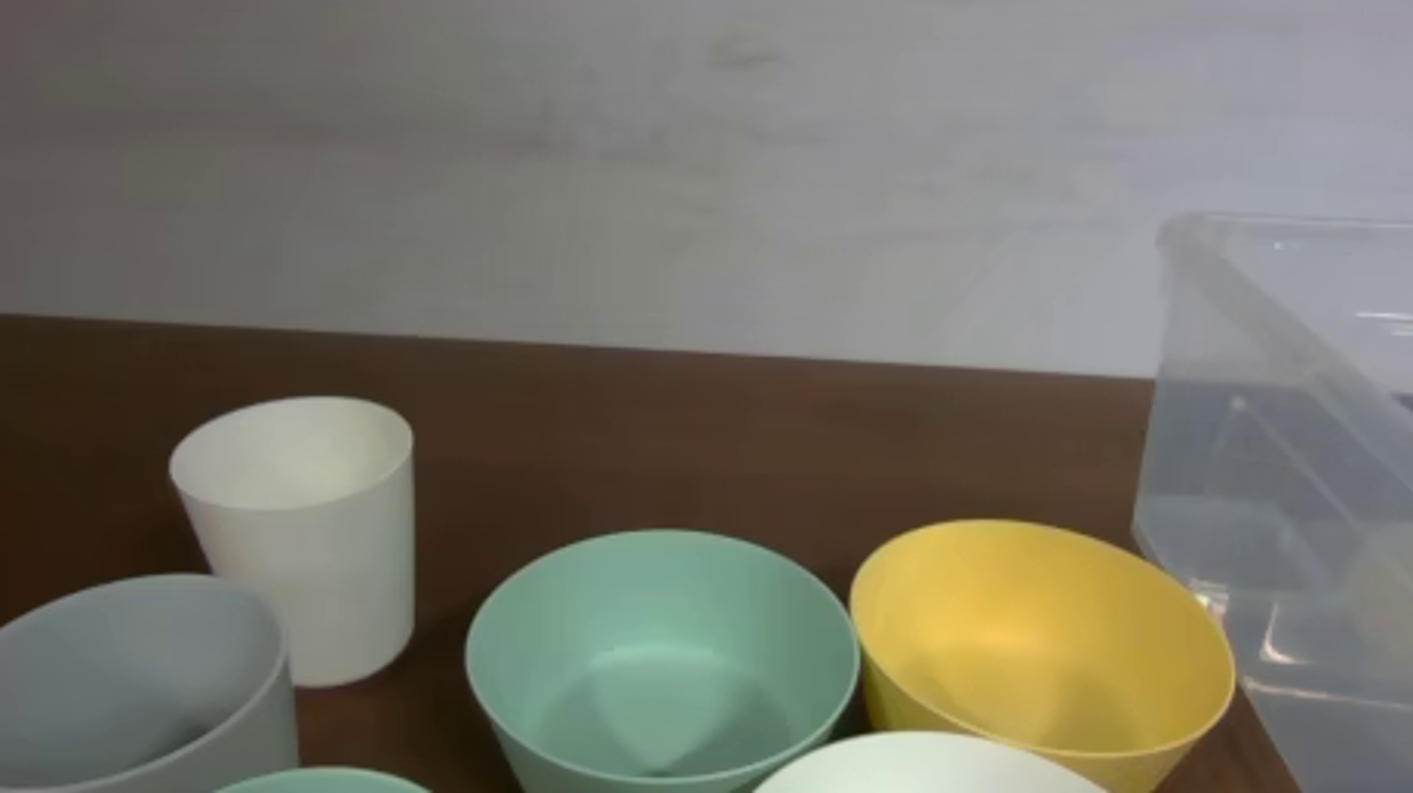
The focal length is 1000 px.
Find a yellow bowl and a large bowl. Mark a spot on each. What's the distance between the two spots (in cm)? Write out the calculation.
Yellow bowl: pixel (1042, 643), depth ≈ 37.3 cm
Large bowl: pixel (661, 643), depth ≈ 37.2 cm
Offset in the image plane ≈ 14.2 cm
Depth offset = 37.3 - 37.2 = 0.1 cm
Straight-line distance = √(offset in the image plane² + depth offset²) = √(14.2² + 0.1²) = 14.2 cm
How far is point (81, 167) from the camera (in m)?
0.593
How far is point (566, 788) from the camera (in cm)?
27.7
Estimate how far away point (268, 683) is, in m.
0.235
